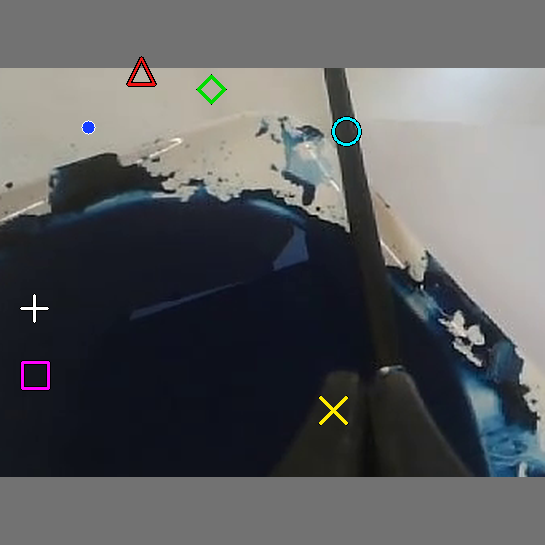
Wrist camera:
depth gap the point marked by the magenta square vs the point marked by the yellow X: 16.5 centimetres.
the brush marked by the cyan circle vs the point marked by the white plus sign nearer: The point marked by the white plus sign.
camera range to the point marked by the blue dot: 34.7 centimetres.
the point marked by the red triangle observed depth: 38.0 centimetres.
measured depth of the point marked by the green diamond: 39.2 centimetres.
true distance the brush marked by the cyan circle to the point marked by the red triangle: 10.2 centimetres.
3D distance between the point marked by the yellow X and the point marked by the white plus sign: 19.9 centimetres.
